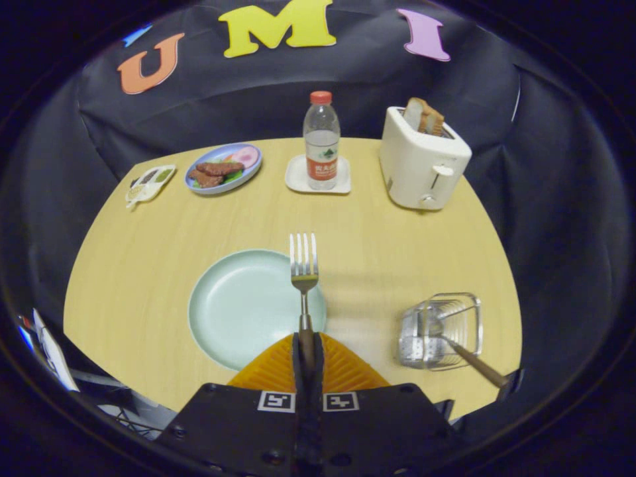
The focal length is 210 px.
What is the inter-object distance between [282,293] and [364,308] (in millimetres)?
121

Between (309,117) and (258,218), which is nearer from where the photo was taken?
(309,117)

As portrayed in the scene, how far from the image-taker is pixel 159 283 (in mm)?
310

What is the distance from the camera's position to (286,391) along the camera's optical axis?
0.221 ft

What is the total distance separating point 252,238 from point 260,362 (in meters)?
0.301

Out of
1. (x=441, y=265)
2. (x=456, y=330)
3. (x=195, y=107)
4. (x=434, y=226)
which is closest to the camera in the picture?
(x=456, y=330)

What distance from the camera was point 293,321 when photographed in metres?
0.273

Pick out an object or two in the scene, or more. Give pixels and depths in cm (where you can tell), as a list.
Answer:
- wire cutlery holder (441, 329)
- plate (243, 308): 28.2 cm
- spoon (474, 362)
- toaster (423, 165): 29.7 cm
- small tray (148, 184): 45.2 cm
- coaster (299, 178): 45.5 cm

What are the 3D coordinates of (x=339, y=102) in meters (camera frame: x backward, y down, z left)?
(-0.540, -0.496, -0.072)

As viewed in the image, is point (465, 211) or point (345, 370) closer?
point (345, 370)

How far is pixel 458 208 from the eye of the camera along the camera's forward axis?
39.7 cm

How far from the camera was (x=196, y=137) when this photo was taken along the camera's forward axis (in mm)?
608

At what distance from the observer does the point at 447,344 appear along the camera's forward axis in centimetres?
23.0

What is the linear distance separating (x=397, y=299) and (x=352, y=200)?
23.2cm

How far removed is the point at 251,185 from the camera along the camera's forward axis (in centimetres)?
45.5

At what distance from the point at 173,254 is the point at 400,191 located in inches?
18.01

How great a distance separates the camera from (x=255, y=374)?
0.079m

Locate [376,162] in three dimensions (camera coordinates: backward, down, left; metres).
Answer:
(-0.491, -0.218, -0.148)
